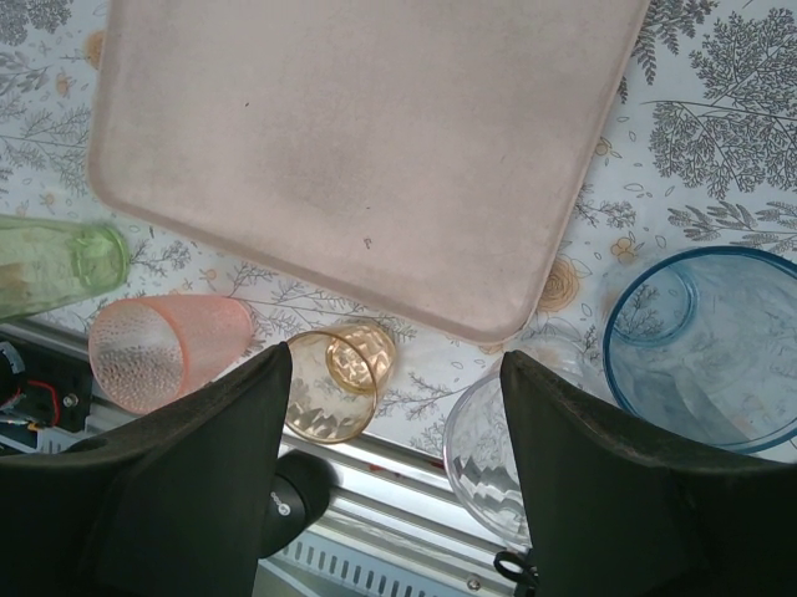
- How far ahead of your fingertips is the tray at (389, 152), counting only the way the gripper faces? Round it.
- 9 inches
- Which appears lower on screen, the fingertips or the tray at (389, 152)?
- the fingertips
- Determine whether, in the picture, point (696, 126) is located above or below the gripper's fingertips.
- above
